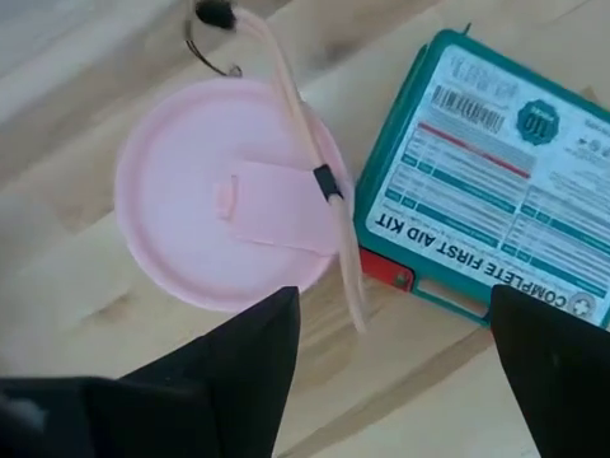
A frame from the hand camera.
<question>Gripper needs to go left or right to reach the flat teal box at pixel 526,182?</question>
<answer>Confirmed: right.</answer>
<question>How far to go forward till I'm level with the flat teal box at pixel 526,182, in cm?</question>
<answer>About 10.0 cm along the axis.</answer>
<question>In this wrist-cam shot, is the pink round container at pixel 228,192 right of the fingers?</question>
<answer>No</answer>
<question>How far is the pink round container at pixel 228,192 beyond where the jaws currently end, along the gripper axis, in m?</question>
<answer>Approx. 0.057 m.</answer>
